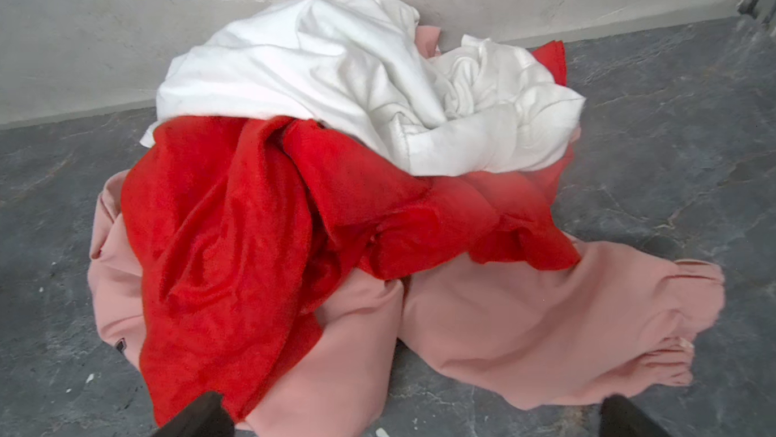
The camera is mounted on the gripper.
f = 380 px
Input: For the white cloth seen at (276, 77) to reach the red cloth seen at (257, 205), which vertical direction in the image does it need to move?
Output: Down
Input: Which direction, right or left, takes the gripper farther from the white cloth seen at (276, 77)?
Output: Right
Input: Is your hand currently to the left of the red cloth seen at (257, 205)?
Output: Nope
